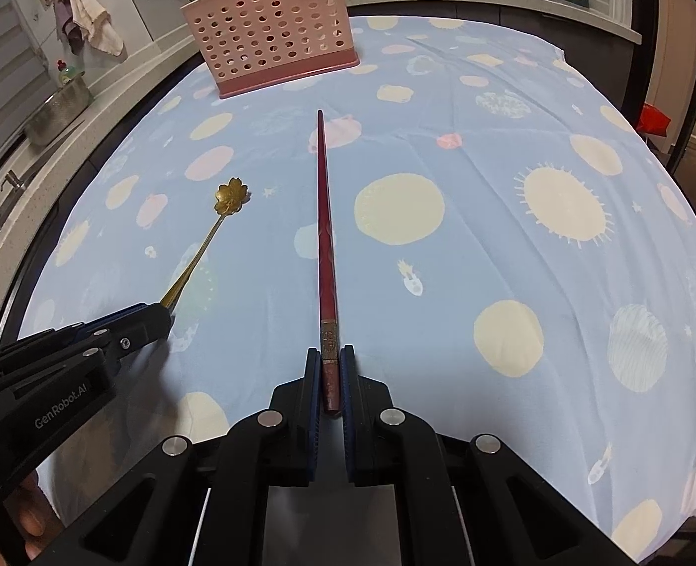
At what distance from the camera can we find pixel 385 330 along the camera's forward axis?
133 millimetres

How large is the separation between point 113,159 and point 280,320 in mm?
383

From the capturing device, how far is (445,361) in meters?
0.12

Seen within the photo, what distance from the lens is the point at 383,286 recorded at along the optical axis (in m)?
0.14

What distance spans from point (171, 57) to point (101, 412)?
741 mm

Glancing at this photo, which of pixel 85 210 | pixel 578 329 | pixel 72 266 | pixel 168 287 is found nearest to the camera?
pixel 578 329

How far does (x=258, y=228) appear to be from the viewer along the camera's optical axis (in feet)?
0.58

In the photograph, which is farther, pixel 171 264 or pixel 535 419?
pixel 171 264

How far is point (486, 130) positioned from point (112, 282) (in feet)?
1.00

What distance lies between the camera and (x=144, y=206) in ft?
0.73

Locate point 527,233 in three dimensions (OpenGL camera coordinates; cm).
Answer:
(9.6, 2.6, -14.4)

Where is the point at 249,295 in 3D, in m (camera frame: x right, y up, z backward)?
(-0.051, -0.007, -0.154)

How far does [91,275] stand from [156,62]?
615 millimetres

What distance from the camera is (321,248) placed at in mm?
157

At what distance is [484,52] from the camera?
0.29 meters

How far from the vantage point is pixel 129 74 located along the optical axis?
56.6cm

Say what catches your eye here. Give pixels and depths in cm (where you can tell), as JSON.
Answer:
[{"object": "steel bowl", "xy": [58, 107]}, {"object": "spoon", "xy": [230, 196], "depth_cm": 19.0}, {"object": "dark red chopstick", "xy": [324, 226], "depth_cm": 16.5}]
